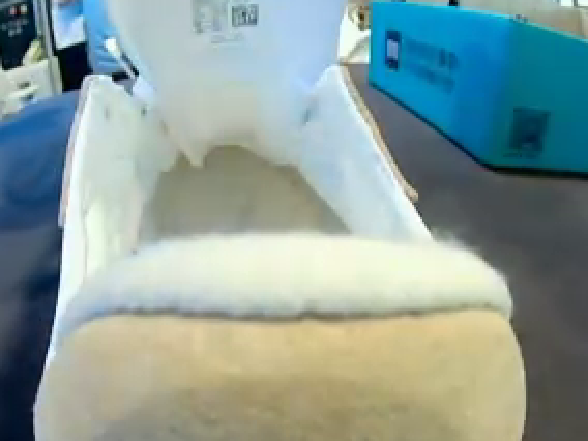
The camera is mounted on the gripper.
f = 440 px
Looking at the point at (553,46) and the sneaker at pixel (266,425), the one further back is the point at (553,46).
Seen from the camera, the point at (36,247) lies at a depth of 264mm.
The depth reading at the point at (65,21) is 2773mm.
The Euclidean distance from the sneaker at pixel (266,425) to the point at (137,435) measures 15mm.
